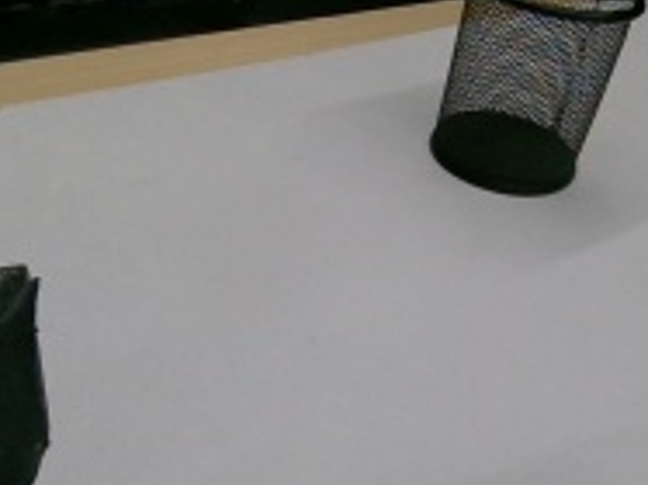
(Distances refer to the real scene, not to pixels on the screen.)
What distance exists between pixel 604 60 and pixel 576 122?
34 mm

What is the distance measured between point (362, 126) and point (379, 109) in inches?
1.09

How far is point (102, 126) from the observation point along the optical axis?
1.350ft

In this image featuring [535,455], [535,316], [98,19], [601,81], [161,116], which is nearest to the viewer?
[535,455]

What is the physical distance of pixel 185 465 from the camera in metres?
0.239

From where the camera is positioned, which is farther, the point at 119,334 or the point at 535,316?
the point at 535,316

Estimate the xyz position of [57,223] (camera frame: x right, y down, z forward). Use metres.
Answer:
(-0.117, -0.008, 0.336)

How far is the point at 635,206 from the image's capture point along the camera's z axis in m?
0.401

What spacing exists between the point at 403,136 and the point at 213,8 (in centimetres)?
203.7

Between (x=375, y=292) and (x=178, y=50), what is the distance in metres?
0.309

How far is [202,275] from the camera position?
31.7cm

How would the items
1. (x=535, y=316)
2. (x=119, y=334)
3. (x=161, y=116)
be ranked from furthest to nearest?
1. (x=161, y=116)
2. (x=535, y=316)
3. (x=119, y=334)

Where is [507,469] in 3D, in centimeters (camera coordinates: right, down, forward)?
(6.3, 7.8, 25.0)

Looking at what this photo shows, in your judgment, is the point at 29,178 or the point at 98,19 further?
the point at 98,19

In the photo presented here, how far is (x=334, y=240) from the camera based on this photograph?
0.347 meters

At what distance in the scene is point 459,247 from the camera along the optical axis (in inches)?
13.88

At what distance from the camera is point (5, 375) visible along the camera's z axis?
0.273 feet

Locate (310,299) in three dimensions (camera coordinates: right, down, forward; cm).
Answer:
(-0.5, 2.4, 31.2)

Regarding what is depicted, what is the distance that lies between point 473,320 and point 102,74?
0.320 m

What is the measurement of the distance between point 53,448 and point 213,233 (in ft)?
0.424

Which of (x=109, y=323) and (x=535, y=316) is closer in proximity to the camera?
(x=109, y=323)

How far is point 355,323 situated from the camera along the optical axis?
30.3cm

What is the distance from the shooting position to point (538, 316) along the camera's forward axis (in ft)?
1.042
